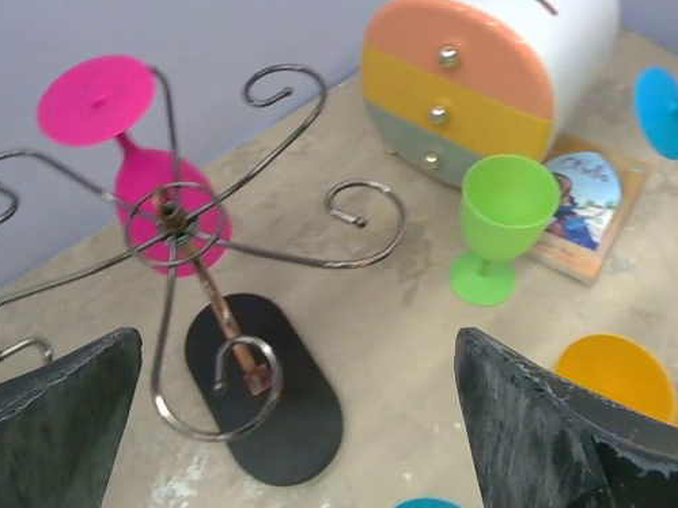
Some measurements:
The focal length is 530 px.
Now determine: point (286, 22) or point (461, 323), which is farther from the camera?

Point (286, 22).

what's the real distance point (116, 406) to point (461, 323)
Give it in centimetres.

50.3 cm.

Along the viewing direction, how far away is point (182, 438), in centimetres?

54.6 cm.

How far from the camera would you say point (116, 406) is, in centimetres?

12.9 cm.

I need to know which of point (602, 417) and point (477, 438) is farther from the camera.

Point (477, 438).

